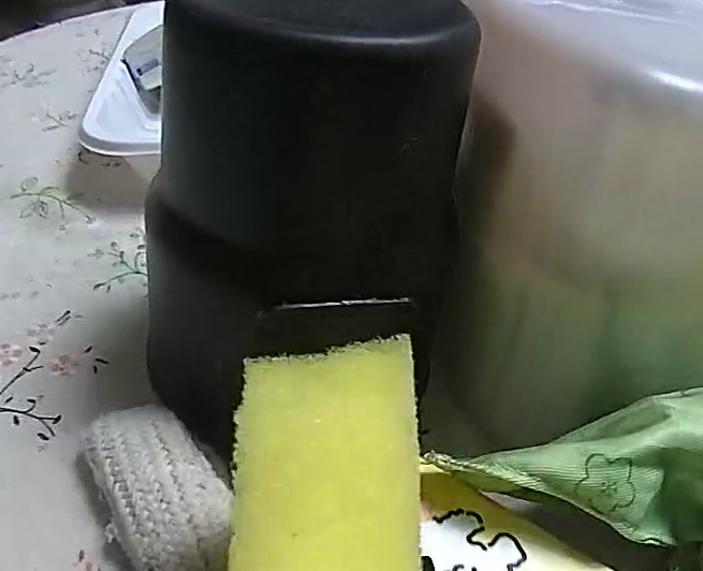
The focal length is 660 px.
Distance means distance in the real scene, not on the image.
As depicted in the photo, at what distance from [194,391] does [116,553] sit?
0.05 meters

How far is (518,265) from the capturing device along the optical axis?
0.508 feet

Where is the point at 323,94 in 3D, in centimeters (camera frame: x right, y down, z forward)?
(-0.5, -3.6, 12.0)

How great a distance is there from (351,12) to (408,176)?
0.04 metres

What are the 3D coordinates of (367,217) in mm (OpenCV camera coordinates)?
(3, -14, 137)

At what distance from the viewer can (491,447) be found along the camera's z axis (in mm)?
189

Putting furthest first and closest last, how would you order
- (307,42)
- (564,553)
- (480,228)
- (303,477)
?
(480,228), (564,553), (307,42), (303,477)

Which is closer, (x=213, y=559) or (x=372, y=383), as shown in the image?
(x=372, y=383)

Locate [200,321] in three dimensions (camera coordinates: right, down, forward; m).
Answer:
(-0.036, 0.008, 0.156)

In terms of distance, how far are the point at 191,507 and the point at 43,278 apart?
0.398 ft

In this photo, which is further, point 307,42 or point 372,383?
point 307,42

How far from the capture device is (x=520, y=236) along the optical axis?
0.496ft

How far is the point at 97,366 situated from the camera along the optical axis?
193mm

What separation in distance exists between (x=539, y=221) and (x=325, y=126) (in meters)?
0.05

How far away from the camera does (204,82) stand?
0.410 feet

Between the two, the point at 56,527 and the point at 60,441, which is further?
the point at 60,441

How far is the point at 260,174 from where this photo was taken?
13.1 cm

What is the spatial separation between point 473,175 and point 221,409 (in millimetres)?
86

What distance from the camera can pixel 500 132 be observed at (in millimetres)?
147

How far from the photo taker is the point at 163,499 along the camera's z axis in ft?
0.46

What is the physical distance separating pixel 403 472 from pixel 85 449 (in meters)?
0.11

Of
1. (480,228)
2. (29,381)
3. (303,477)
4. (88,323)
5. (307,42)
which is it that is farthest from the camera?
(88,323)

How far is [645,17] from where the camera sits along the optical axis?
142 millimetres
